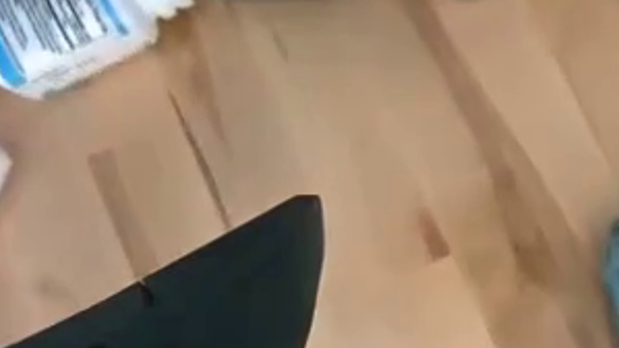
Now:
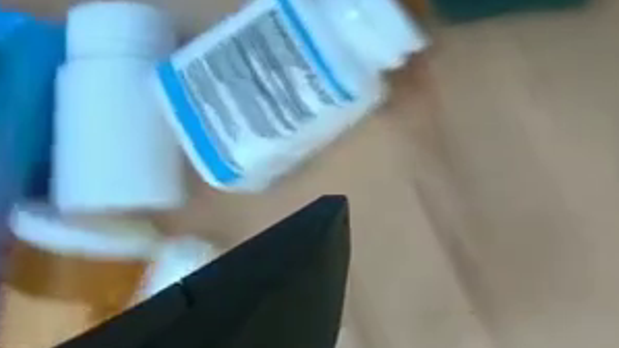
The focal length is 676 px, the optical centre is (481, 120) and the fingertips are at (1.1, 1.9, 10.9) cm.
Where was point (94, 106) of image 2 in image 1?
out of view
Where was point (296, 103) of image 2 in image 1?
[82, 30]
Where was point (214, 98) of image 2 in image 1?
[11, 17]
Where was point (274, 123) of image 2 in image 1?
[61, 42]
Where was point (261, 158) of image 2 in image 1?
[47, 69]
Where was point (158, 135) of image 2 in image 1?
out of view
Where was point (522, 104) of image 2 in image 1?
[264, 56]
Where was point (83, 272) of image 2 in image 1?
out of view
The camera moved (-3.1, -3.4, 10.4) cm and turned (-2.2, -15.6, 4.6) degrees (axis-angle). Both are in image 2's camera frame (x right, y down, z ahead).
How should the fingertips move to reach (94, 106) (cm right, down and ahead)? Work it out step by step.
Match in image 1: out of view, so can't triangulate
Depth ≈ 22.6 cm
Right of the camera ≈ -13.1 cm
Down from the camera ≈ -0.5 cm
From the fingertips = (right, down, depth) - fingertips = (-13.1, -0.5, 22.6) - (1.1, 1.9, 10.9) = (-14.2, -2.4, 11.7) cm
Would the fingertips close on that exact spot? no
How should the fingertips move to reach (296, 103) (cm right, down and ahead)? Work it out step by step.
Match in image 1: (82, 30)
Lens distortion: small
With the camera's turn undone = (82, 30) rotated by (2.2, 15.6, -4.6) degrees = (293, 37)
Parallax in y = 37 - 103 = -66 px
Pixels from centre = 37 - 120 = -83 px
Depth = (focal length * move down - pixels from centre * move ahead) / parallax = (676 * (-3.4) - (-83) * 10.4) / (-66) = (-2298.4 - (-863.2)) / (-66) = -1435.2 / (-66) = 21.7 cm
Right of the camera = (x - centre x) * depth / focal length = (296 - 481) * 21.7 / 676 = -5.9 cm
Down from the camera = (y - centre y) * depth / focal length = (103 - 120) * 21.7 / 676 = -0.5 cm
From the fingertips = (right, down, depth) - fingertips = (-5.9, -0.5, 21.7) - (1.1, 1.9, 10.9) = (-7.0, -2.4, 10.8) cm
Would the fingertips close on that exact spot? no
